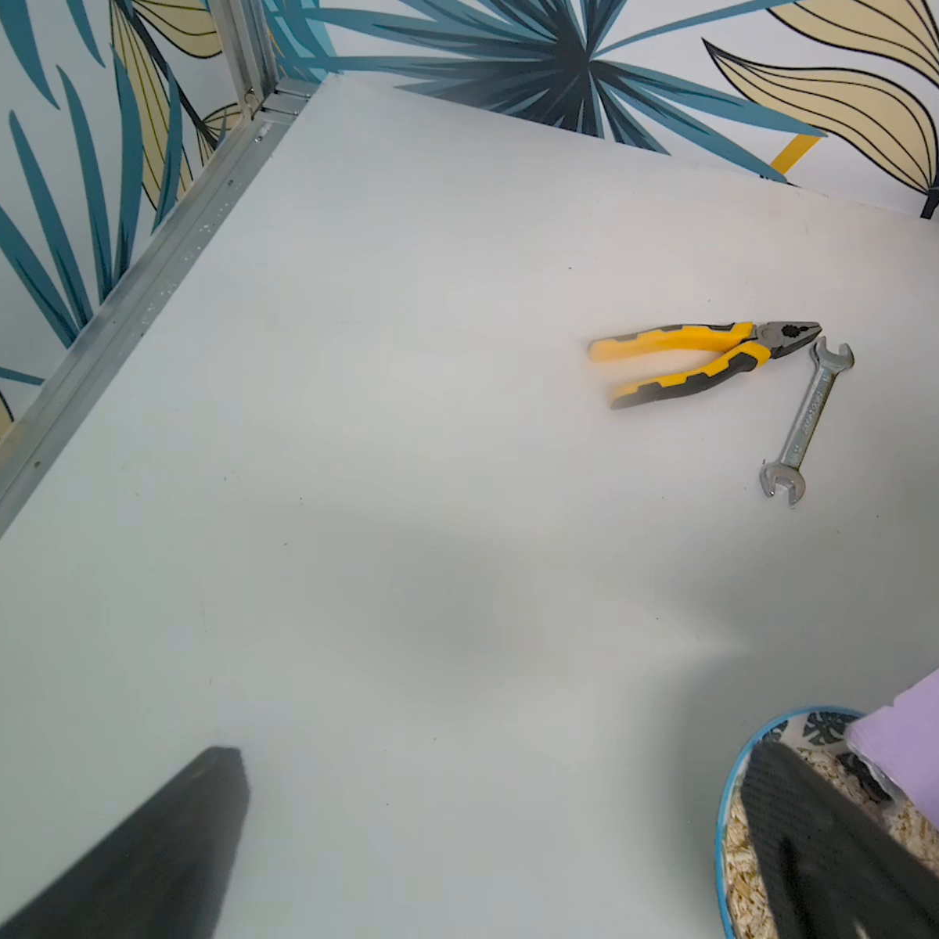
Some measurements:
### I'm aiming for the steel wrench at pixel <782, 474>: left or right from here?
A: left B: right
B

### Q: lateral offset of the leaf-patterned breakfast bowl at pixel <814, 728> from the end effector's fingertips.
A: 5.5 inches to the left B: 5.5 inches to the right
B

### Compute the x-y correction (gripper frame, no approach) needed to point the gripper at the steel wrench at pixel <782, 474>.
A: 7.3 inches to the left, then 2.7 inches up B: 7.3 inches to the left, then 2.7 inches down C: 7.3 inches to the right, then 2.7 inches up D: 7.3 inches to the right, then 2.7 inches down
D

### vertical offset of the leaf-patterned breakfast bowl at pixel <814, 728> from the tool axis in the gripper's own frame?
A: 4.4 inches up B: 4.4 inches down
B

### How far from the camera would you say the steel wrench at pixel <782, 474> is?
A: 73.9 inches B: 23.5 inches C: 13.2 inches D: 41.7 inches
C

